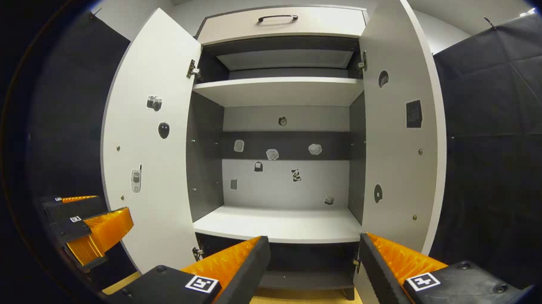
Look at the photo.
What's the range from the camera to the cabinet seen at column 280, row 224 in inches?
21.3 inches
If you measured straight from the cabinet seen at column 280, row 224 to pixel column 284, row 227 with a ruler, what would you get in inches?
1.0 inches
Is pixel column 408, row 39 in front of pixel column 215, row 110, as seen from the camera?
Yes
